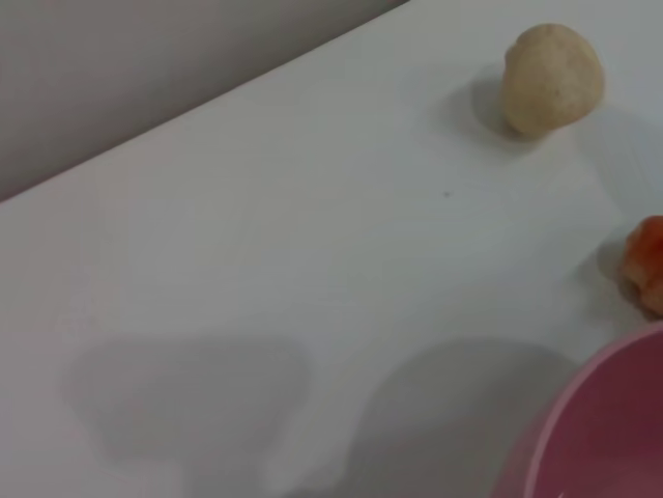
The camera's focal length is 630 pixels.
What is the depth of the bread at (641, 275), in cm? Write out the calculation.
Actual size ≈ 4.4 cm
Opposite edges: (641, 222), (641, 306)
Size in the image = 306 - 222 = 84 px
Depth = focal length × actual size / size in the image = 630 × 4.4 / 84 = 33.0 cm
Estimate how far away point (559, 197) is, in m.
0.359
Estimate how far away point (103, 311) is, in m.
0.302
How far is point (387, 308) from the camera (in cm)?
31.5
